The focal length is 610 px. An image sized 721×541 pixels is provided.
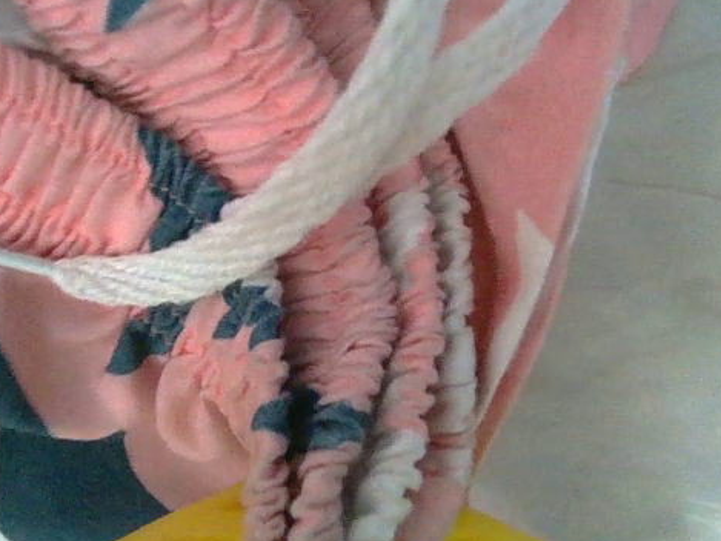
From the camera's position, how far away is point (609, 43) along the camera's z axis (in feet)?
0.244

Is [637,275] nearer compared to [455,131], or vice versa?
[455,131]

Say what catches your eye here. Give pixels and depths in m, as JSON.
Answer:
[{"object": "white drawstring", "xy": [337, 140], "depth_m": 0.072}]

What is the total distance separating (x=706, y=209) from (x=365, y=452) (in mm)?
71

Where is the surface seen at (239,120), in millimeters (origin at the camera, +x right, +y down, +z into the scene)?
(-16, -20, 79)

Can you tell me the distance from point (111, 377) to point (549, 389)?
0.085m

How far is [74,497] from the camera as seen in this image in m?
0.111

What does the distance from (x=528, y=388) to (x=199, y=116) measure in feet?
0.287

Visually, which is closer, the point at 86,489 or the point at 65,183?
the point at 65,183

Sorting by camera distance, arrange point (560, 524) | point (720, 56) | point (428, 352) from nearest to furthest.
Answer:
point (428, 352), point (720, 56), point (560, 524)

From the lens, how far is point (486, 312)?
86 millimetres

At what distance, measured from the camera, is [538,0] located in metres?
0.074

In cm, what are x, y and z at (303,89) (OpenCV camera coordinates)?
(-0.7, -2.3, 7.7)

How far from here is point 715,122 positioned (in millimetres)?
98

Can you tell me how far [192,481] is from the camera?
106mm

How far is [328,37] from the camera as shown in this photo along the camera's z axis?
8.4cm

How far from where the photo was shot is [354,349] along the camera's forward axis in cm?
7.5

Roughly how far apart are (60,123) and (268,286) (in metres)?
0.036
